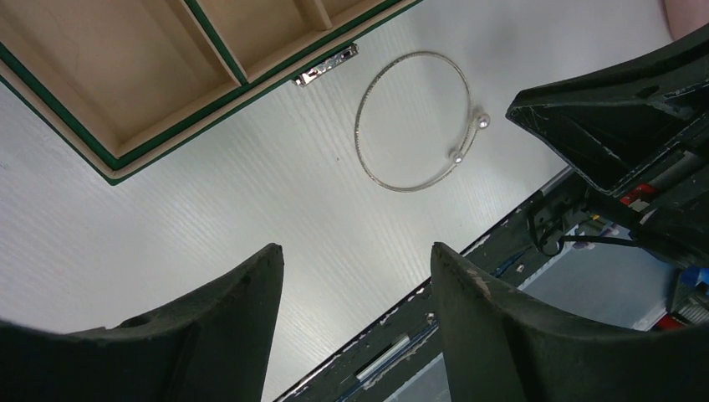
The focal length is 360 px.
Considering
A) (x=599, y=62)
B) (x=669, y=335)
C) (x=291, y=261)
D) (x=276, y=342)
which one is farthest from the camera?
(x=599, y=62)

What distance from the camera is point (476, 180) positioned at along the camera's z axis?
343 mm

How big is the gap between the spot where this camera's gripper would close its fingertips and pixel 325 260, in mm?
157

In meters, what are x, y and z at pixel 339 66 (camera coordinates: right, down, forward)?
(-0.013, -0.090, 0.239)

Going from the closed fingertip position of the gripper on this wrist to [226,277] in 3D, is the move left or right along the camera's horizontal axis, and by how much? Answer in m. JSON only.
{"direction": "left", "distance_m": 0.036}

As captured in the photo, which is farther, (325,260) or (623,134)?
(325,260)

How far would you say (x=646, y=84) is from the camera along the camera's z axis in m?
0.180

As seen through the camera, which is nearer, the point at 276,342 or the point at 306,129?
the point at 306,129

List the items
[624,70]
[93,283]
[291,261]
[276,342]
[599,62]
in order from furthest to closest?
1. [599,62]
2. [276,342]
3. [291,261]
4. [93,283]
5. [624,70]

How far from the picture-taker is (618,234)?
1.600ft

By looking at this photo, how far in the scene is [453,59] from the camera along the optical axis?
0.902 feet

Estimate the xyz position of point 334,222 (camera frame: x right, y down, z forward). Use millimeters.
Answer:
(-20, 16, 290)

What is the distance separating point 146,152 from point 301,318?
20.6cm

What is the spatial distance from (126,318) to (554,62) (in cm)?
40.2

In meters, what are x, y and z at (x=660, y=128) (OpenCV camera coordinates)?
(0.155, -0.038, 0.185)

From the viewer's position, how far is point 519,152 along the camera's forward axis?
35.3 centimetres

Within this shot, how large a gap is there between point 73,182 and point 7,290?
0.250 ft

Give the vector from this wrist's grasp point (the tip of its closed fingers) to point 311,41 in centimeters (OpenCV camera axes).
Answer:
(-2.1, -9.4, 1.9)

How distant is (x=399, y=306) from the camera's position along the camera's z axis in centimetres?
36.9

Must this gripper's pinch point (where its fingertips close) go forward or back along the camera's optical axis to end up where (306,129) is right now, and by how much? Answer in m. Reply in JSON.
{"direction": "forward", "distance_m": 0.097}

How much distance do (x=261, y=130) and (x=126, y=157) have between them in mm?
91

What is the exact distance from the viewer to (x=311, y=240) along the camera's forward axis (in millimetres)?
287

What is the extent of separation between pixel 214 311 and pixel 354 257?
239 millimetres

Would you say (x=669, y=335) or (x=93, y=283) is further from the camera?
(x=93, y=283)

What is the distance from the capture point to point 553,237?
41.3 cm

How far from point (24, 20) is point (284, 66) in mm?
96

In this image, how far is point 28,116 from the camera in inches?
7.06
